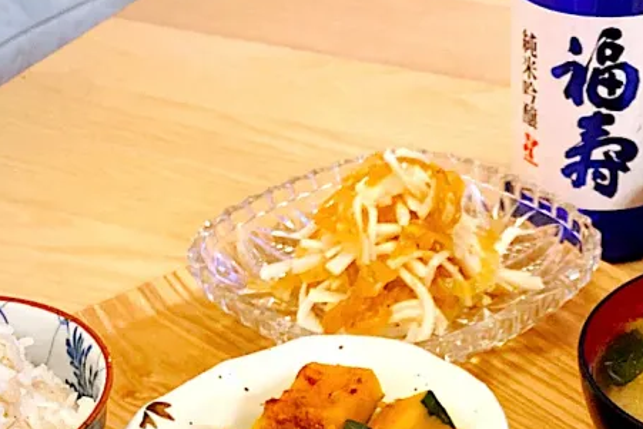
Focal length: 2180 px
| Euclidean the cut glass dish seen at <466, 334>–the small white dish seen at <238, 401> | 0.092m. |
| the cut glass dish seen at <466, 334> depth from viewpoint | 0.755m. |
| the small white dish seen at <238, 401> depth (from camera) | 0.705m. |
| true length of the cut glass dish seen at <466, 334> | 0.149m. |
